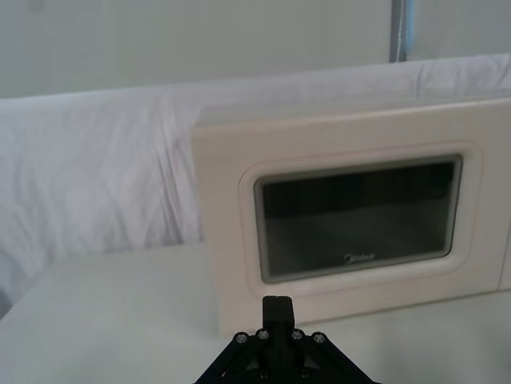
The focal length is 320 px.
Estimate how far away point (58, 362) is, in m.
0.374
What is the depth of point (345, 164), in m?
0.318
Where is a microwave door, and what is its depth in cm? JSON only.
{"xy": [359, 217], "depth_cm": 34.6}
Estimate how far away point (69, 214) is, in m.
0.650
